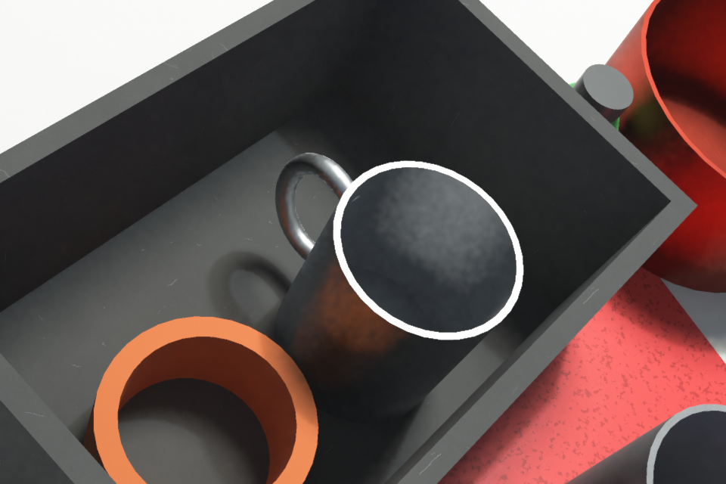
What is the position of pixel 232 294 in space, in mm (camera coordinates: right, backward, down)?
(-66, -528, 26)

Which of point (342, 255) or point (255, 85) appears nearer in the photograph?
point (342, 255)

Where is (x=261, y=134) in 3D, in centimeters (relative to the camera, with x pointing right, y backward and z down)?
(-5.6, -57.4, -5.9)

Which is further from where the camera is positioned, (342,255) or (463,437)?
(342,255)

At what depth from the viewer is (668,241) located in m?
0.602

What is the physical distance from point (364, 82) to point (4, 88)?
0.194 metres

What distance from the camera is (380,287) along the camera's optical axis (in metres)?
0.553

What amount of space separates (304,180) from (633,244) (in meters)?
0.189

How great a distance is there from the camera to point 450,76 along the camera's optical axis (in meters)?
0.546

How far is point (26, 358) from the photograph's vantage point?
478 millimetres

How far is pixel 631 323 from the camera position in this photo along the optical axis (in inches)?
23.80

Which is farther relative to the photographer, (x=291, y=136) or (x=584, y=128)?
(x=291, y=136)

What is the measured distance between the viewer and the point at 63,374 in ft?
1.575

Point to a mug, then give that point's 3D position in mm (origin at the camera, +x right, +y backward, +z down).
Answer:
(407, 268), at (23, -545, 14)

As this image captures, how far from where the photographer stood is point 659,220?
1.589 ft

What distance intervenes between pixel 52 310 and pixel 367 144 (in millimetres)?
205

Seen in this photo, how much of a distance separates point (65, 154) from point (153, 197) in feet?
0.371

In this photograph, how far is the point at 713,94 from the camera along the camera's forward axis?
71.5 centimetres
